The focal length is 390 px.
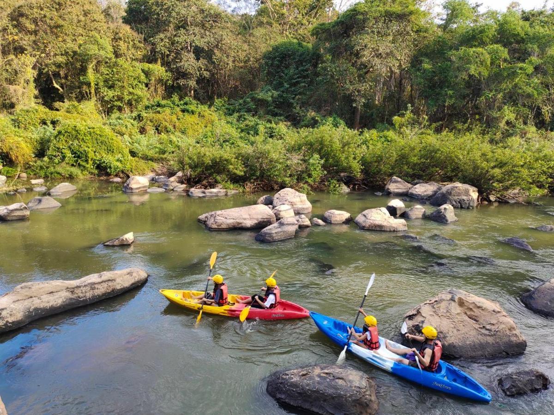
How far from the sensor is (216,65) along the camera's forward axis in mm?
34375

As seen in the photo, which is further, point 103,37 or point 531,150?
point 103,37

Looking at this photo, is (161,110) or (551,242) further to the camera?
(161,110)

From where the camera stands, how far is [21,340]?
23.3 ft

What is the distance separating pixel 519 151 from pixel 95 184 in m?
22.9

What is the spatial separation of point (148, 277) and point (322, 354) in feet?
16.8

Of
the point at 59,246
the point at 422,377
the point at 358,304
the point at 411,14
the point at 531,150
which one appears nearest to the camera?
the point at 422,377

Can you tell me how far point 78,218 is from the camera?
1519 centimetres

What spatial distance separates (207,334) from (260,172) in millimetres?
13932

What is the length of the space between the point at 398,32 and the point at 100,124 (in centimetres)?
2155

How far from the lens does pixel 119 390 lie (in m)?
5.91

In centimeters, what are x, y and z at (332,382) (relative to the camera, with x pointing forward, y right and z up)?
(561, 80, -254)

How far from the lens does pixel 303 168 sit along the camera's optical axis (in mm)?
21125

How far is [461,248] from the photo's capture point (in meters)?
12.3

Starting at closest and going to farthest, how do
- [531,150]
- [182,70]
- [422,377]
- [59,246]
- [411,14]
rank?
[422,377] → [59,246] → [531,150] → [411,14] → [182,70]

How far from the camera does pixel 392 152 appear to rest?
2156 centimetres

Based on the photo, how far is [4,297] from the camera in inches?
305

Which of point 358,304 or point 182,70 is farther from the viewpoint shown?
point 182,70

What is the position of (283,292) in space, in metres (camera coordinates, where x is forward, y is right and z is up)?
(9.30, 0.15, -2.04)

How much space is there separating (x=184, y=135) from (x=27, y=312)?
2146cm

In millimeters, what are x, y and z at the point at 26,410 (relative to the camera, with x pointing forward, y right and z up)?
(5469, -3533, -2864)

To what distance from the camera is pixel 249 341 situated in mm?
7324

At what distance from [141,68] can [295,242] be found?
24.6 meters
